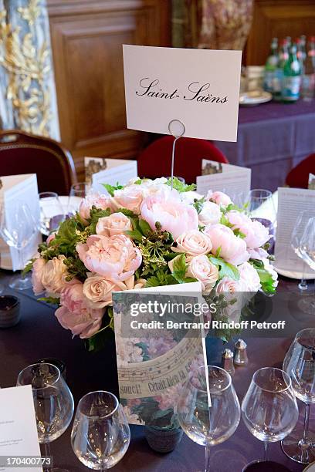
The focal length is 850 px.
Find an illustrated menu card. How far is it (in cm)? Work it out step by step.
Pixel: (156, 350)
Edge pixels: (148, 423), (160, 287)
Size in pixels = √((160 - 148)² + (423 - 287)²) = 137 px
Physical size ≈ 21.3 cm
Depth = focal length × physical size / size in pixels = 850 × 21.3 / 137 = 132.2 cm
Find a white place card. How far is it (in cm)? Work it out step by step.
Pixel: (182, 89)
Edge pixels: (125, 79), (238, 102)
Size in pixels = √((238 - 125)² + (102 - 79)²) = 115 px
Physical size ≈ 20.8 cm
Depth = focal length × physical size / size in pixels = 850 × 20.8 / 115 = 153.7 cm
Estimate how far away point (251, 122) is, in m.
3.379
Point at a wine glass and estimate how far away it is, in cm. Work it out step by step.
Pixel: (269, 407)
Edge pixels: (266, 464), (272, 367)
Size in pixels = √((272 - 266)² + (464 - 367)²) = 97 px
Physical size ≈ 14.7 cm
Depth = focal length × physical size / size in pixels = 850 × 14.7 / 97 = 128.8 cm
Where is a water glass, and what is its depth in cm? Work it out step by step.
Pixel: (99, 431)
Edge pixels: (99, 391), (100, 470)
Size in pixels = √((100 - 99)² + (470 - 391)²) = 79 px
Physical size ≈ 11.5 cm
Depth = focal length × physical size / size in pixels = 850 × 11.5 / 79 = 123.7 cm
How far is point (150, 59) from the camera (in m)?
1.548
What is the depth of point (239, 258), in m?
1.436
